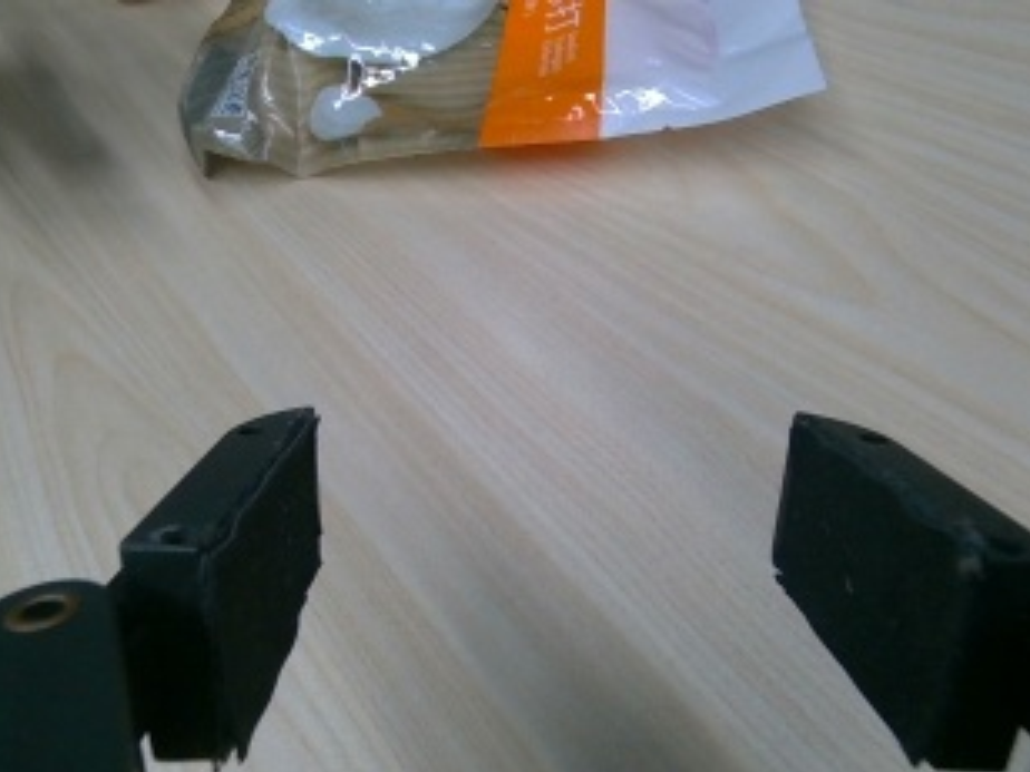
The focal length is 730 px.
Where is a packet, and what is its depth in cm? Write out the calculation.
Pixel: (332, 85)
Edge pixels: (185, 88), (820, 88)
Span in the image = 820 - 185 = 635 px
Actual span ≈ 20.8 cm
Depth = focal length * actual span / span in the image = 730 * 20.8 / 635 = 23.9 cm
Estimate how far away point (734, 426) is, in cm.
16.6
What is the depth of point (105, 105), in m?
0.29
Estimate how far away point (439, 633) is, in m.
0.15
